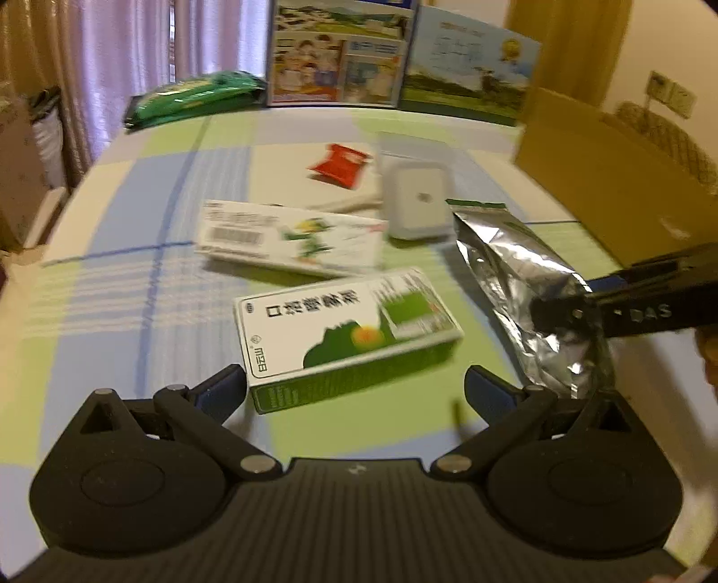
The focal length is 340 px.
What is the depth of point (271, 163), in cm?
33.0
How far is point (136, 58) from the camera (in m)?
0.880
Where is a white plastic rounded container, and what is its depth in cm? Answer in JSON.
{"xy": [415, 200], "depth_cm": 25.9}
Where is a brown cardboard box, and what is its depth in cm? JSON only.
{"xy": [615, 180], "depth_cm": 28.4}
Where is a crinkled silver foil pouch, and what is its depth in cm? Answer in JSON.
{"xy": [525, 287], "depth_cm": 19.6}
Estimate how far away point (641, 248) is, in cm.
27.2
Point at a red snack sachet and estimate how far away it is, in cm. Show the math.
Position in the image: (339, 164)
Edge pixels: (325, 158), (360, 174)
Size in the image = √((360 − 325)² + (174 − 158)²) = 38 px
Actual size ≈ 3.8 cm
Distance = focal length × actual size ÷ size in the image = 340 × 3.8 ÷ 38 = 34.0 cm
